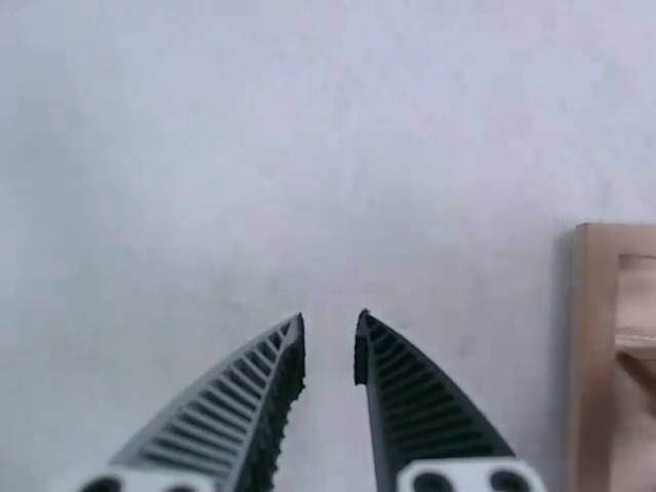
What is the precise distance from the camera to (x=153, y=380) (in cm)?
16.5

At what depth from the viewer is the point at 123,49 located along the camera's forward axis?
176 mm

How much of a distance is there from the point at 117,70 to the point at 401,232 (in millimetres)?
123

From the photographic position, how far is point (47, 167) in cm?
17.5

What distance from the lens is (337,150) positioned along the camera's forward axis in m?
0.164

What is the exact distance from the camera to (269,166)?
6.55 inches

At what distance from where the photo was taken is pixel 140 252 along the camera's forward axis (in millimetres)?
170

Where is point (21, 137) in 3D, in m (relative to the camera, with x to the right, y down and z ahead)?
(-0.117, -0.041, 0.178)

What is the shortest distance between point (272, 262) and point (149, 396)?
64mm

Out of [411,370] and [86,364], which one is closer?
[411,370]

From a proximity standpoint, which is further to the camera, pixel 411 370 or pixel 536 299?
pixel 536 299

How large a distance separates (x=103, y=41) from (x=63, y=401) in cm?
13.5

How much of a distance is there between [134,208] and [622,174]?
171 mm

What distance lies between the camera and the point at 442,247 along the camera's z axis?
6.27 inches

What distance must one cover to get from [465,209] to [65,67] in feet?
0.524

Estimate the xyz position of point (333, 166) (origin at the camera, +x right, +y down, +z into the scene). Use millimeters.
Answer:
(2, -28, 164)

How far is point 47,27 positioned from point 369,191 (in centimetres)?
14.2

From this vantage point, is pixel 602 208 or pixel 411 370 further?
pixel 602 208

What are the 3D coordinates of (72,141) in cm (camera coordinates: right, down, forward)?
(-9.6, -3.9, 17.5)

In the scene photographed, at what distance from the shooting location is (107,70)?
17.6 centimetres

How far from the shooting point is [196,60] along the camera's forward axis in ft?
0.565
